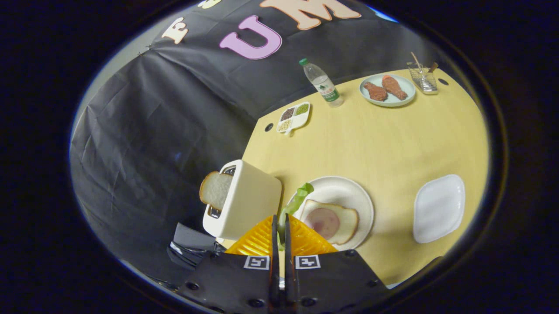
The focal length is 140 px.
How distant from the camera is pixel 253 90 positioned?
30.29 inches

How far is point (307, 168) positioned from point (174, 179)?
80.8 cm

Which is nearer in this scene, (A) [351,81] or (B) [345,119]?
(B) [345,119]

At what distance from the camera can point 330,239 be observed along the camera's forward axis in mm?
240

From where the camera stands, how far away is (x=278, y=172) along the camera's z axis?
470 mm

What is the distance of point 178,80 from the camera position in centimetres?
57.6

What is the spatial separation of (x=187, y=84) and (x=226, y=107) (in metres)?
0.36

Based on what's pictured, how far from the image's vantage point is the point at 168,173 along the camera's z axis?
2.201ft

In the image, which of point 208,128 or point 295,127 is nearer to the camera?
point 295,127

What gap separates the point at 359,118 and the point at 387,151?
6.42 inches

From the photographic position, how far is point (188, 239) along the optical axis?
678 millimetres

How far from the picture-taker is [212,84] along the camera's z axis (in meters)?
0.72

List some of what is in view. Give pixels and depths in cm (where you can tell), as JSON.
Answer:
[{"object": "empty square white tray", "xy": [438, 208]}, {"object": "leafy greens", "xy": [295, 202]}, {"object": "water bottle", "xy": [322, 83]}, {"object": "white toaster", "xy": [246, 200], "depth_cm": 30.9}, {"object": "yellow table", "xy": [371, 139], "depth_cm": 31.9}, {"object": "round white plate", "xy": [349, 187], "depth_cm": 28.3}]

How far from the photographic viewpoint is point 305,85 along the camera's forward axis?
0.70 m

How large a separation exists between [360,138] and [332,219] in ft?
0.82

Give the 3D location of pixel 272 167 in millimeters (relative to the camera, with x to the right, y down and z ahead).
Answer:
(-38, 18, 507)

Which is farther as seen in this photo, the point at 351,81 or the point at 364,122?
the point at 351,81

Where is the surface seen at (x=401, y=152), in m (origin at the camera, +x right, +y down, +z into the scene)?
(0.273, -0.027, 0.246)
